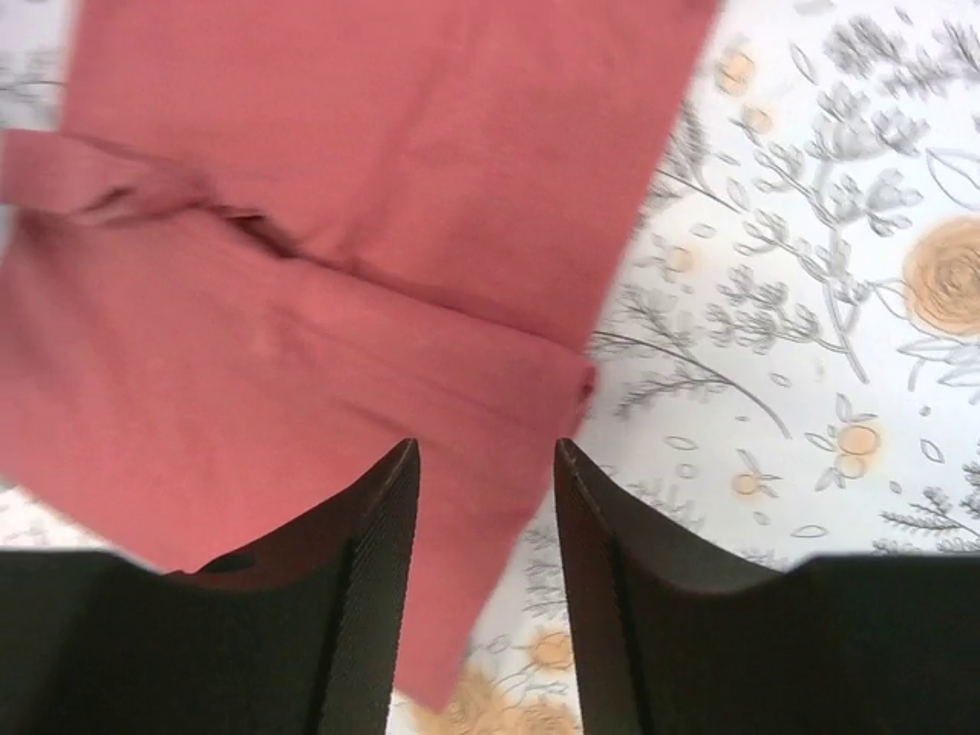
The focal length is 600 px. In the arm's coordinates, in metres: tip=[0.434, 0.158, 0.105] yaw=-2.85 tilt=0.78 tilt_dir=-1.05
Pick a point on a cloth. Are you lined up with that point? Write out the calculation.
Cloth: pixel (444, 160)
Where the gripper would land if lowered vertically: (537, 397)
Gap right in the image ≈ -0.036 m
Gap up in the image ≈ 0.091 m
Image right, in the arm's axes = (cos(yaw), sin(yaw)) = (cos(-2.85), sin(-2.85)) = (-0.958, -0.287)
Image up, in the arm's axes = (-sin(yaw), cos(yaw)) = (0.287, -0.958)
Move = gap right * image right + gap up * image up = -0.036 * (-0.958, -0.287) + 0.091 * (0.287, -0.958) = (0.061, -0.077) m
New position = tip + move = (0.434, 0.158) + (0.061, -0.077) = (0.495, 0.081) m
Length of the move = sqrt(0.061^2 + (-0.077)^2) = 0.098 m
Lined up (within 0.02 m)? 0.098 >= 0.02, so no
